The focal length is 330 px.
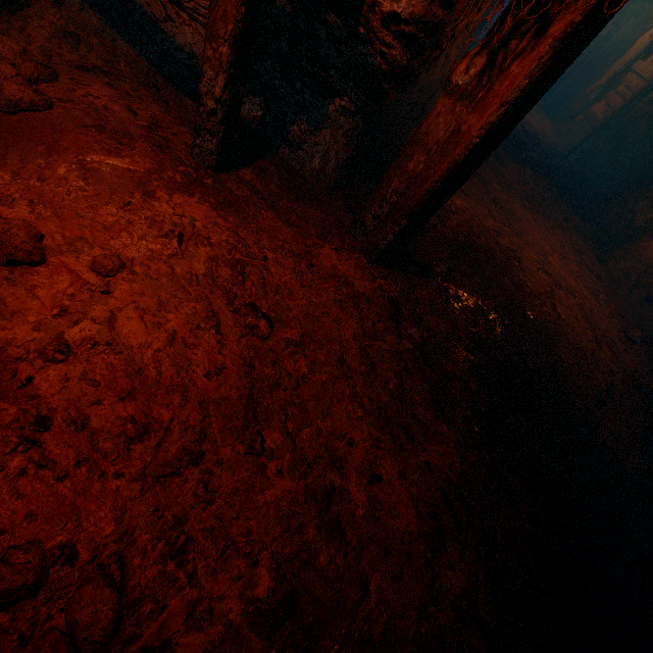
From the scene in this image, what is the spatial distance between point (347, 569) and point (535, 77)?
272 cm

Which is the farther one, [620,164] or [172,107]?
[620,164]

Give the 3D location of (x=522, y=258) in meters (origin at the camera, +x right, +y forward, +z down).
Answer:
(2.77, 4.60, -0.96)

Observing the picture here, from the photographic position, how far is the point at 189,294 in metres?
2.02

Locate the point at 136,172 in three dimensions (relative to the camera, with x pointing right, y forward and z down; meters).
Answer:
(-1.26, 2.15, -1.01)

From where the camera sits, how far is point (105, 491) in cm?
145

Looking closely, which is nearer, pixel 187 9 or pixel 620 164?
pixel 187 9

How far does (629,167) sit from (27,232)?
1185 centimetres

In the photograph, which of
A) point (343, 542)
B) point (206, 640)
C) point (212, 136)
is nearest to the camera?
point (206, 640)

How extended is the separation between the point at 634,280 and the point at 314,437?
665 centimetres

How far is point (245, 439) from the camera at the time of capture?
6.06 feet

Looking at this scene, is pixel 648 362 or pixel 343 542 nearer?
pixel 343 542

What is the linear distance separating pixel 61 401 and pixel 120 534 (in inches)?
25.9

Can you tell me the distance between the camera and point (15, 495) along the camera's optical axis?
129 centimetres

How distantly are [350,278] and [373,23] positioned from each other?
1.82m

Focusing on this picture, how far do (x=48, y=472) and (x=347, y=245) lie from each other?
2449 millimetres

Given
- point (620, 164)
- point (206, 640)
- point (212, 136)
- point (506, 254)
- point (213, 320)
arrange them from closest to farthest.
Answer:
point (206, 640) < point (213, 320) < point (212, 136) < point (506, 254) < point (620, 164)

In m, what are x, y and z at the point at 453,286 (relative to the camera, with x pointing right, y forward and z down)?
(1.37, 3.53, -0.44)

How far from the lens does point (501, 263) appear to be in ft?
13.6

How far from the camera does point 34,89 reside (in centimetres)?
211

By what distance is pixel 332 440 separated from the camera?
206 centimetres

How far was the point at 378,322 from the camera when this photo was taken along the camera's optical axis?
8.85 feet

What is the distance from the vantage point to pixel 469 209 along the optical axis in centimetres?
436
